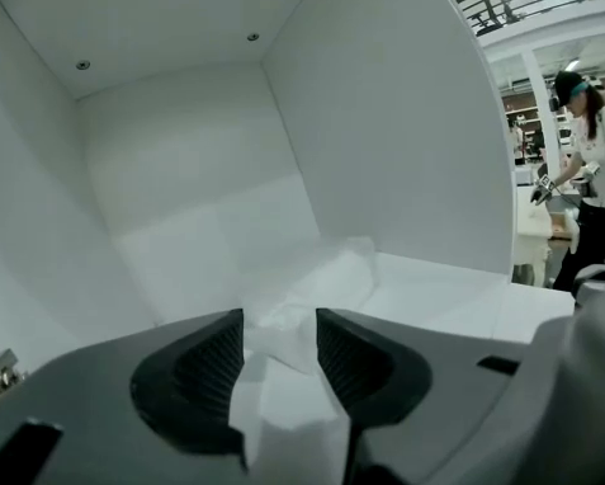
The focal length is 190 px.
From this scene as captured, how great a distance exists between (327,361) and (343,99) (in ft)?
0.717

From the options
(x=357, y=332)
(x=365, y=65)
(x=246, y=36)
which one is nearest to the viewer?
(x=357, y=332)

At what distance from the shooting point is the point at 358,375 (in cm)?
6.9

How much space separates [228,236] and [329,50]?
248mm

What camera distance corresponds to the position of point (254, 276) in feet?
0.858

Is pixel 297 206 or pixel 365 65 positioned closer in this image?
pixel 365 65

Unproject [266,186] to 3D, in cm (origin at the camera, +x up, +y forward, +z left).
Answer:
(7.8, 25.4, 4.9)

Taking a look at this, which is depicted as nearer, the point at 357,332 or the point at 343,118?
the point at 357,332

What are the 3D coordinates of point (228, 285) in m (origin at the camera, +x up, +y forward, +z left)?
(-0.059, 0.245, 0.097)

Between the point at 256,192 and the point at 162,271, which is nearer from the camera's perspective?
the point at 162,271

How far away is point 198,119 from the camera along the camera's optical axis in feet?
0.623

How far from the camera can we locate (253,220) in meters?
0.251

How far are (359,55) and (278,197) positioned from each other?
198 millimetres

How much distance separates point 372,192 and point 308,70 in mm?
160

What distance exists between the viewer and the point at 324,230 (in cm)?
30.1

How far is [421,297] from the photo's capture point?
0.473ft

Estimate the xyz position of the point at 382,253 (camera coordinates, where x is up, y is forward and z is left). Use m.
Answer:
(-0.014, 0.227, -0.096)

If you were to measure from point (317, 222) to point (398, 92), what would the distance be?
21.1 centimetres

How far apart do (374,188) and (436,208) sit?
0.066 metres

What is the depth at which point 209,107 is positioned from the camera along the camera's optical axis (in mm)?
193

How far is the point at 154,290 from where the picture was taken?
19.5cm

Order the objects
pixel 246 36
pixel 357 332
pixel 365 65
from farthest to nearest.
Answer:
pixel 246 36
pixel 365 65
pixel 357 332

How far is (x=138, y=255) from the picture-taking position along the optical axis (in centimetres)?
18.1
